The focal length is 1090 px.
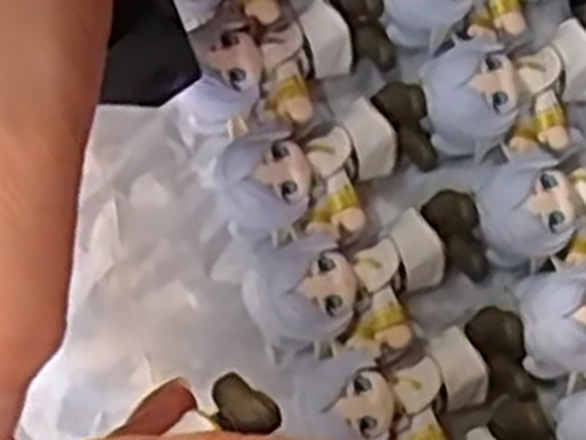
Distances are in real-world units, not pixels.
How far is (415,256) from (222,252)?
5.8 centimetres

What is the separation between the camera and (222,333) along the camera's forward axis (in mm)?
307

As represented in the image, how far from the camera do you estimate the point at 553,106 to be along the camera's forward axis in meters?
0.298

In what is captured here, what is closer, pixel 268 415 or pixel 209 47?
pixel 268 415

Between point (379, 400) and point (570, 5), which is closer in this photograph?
point (379, 400)

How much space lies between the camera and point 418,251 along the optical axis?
28.9 cm

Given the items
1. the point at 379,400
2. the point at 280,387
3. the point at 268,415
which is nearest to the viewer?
the point at 268,415

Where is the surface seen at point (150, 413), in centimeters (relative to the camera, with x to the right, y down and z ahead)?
(-2.8, 3.8, 21.7)

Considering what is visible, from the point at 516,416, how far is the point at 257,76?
0.117 metres

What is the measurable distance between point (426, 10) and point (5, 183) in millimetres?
161

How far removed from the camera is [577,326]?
26.8 centimetres

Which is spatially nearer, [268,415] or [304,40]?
[268,415]

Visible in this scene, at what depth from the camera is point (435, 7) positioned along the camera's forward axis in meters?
0.307

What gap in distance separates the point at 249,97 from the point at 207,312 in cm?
6.1

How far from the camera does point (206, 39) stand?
30.5 centimetres

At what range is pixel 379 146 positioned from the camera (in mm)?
303

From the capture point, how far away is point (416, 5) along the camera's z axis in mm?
307

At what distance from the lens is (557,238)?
28.4cm

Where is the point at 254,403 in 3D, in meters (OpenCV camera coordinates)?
(-0.008, 0.037, 0.217)

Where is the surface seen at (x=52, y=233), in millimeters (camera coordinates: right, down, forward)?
(-39, 2, 184)

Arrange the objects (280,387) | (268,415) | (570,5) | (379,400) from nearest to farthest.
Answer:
1. (268,415)
2. (379,400)
3. (280,387)
4. (570,5)

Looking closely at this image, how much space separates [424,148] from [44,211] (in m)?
0.154

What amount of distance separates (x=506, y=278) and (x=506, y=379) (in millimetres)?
30
